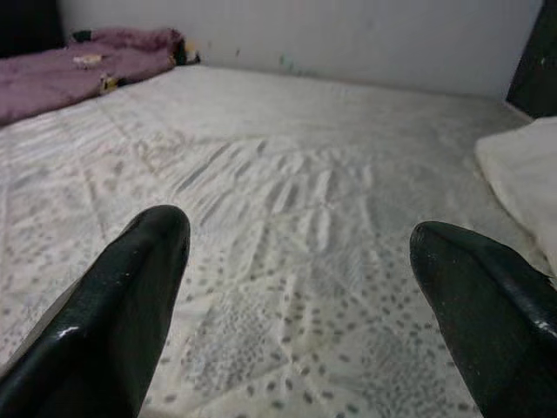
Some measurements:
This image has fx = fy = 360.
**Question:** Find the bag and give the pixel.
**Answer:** I can't find the bag in this picture.

